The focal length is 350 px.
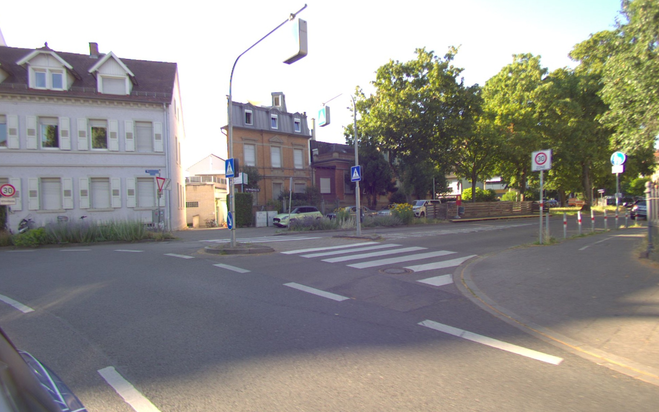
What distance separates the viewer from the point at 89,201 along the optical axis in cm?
2161

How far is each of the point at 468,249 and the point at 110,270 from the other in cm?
1005

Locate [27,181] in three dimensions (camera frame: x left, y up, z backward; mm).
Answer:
(17855, 1424, -20464)

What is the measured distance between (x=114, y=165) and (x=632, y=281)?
2508cm

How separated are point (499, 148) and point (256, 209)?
21621mm

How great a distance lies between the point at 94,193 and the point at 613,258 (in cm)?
2543

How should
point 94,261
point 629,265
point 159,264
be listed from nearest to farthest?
point 629,265 < point 159,264 < point 94,261

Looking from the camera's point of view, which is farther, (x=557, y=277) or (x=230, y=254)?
(x=230, y=254)

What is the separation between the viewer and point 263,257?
992 centimetres

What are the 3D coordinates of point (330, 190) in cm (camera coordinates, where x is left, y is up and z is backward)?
(-12, 153, -3558)

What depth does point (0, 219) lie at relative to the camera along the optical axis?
16061 mm

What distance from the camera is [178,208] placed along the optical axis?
28.1 metres

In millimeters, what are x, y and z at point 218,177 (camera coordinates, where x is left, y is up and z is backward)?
(19863, 4985, -62282)

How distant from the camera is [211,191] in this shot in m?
47.0

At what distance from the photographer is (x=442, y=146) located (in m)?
25.0

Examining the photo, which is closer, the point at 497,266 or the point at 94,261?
the point at 497,266

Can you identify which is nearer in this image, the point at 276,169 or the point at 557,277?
the point at 557,277

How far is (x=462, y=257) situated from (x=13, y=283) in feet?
34.2

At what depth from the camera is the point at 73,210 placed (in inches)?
838

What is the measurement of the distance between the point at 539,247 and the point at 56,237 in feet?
61.9

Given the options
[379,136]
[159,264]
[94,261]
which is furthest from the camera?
[379,136]

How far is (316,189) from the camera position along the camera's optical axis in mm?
32170

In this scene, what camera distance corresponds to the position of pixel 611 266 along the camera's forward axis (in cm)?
711
